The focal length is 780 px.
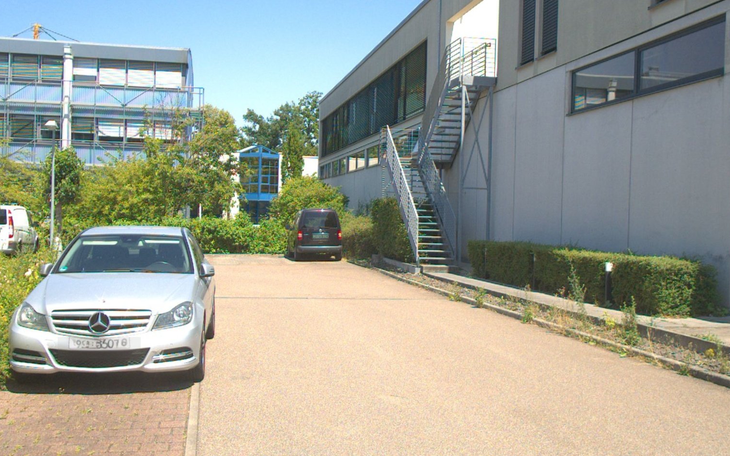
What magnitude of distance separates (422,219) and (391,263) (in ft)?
9.10

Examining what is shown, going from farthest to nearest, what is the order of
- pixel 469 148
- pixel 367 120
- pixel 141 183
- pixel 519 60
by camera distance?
pixel 367 120 → pixel 141 183 → pixel 469 148 → pixel 519 60

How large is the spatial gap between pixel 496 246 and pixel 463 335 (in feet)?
25.6

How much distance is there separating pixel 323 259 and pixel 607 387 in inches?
857

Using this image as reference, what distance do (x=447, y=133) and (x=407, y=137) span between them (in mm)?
7238

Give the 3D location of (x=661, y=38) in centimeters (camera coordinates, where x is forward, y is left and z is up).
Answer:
(1442, -540, 330)

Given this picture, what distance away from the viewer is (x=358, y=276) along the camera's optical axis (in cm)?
2238

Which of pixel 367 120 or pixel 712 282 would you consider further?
pixel 367 120

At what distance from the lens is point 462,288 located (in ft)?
56.5

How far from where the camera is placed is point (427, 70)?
2916 centimetres

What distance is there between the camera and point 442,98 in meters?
23.4

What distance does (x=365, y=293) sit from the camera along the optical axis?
56.9ft

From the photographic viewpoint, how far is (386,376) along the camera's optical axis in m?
7.98

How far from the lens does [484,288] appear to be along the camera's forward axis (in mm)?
16549

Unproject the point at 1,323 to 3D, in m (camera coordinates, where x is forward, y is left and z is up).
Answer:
(7.08, 3.36, -0.84)

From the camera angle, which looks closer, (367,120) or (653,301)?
(653,301)

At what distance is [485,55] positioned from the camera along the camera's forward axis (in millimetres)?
27255

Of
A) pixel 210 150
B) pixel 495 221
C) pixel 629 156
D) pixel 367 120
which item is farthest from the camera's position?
pixel 367 120

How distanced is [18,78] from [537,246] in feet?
130

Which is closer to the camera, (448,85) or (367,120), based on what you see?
(448,85)

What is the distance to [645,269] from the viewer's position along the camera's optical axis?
12476 millimetres

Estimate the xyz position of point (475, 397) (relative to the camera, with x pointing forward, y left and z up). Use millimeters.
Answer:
(7217, -1016, -1482)

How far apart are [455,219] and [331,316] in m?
13.5
